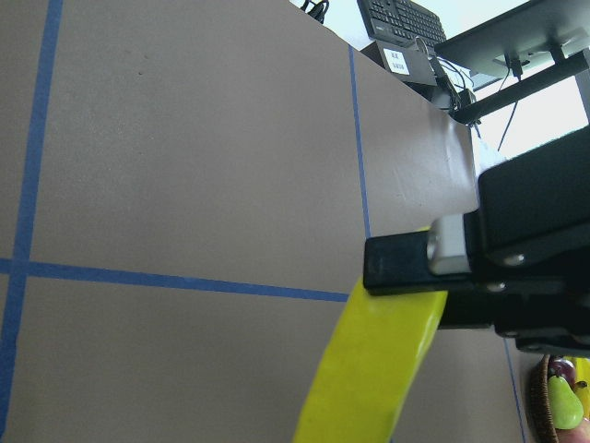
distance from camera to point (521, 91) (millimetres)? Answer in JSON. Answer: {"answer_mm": 974}
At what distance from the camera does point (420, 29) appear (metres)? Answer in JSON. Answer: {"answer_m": 1.151}
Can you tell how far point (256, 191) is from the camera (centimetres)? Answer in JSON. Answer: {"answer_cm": 45.3}
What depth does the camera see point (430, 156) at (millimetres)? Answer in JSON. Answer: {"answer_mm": 781}
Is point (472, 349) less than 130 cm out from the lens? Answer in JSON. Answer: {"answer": true}
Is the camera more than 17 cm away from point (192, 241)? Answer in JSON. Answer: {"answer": true}
